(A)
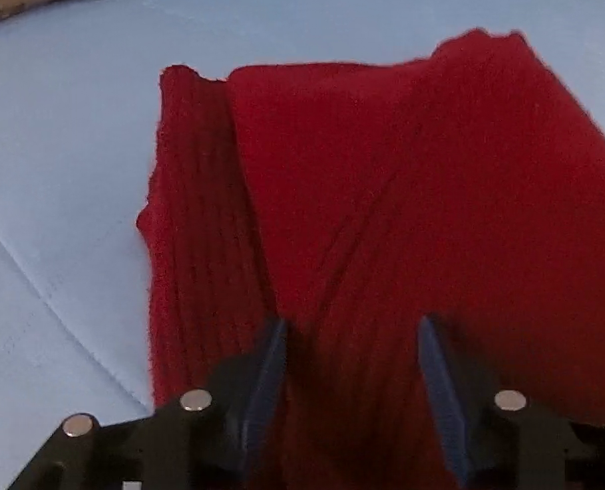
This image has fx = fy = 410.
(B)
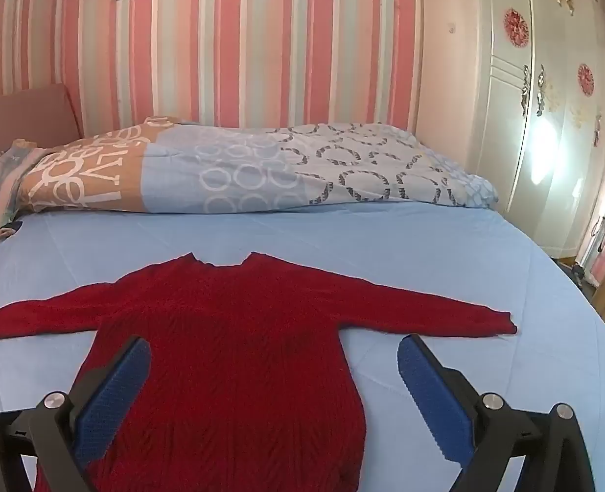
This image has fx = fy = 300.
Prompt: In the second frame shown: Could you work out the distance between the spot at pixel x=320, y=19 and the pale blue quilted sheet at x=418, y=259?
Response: 1490 millimeters

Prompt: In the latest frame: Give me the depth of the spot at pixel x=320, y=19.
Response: 1377 millimeters

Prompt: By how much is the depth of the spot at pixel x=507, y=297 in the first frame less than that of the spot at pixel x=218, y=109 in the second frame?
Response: 1477 millimeters

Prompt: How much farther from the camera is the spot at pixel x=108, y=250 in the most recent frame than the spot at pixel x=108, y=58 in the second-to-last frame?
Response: 353 millimeters

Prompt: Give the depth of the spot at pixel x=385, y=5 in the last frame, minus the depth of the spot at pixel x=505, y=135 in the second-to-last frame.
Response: 1201 millimeters

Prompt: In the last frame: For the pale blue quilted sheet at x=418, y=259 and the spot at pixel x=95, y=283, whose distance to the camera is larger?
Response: the pale blue quilted sheet at x=418, y=259

